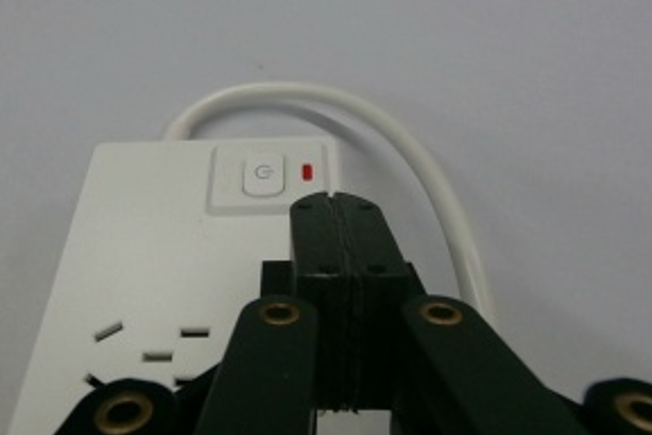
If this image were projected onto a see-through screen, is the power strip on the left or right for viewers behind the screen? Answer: right
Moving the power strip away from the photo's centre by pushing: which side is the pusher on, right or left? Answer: right
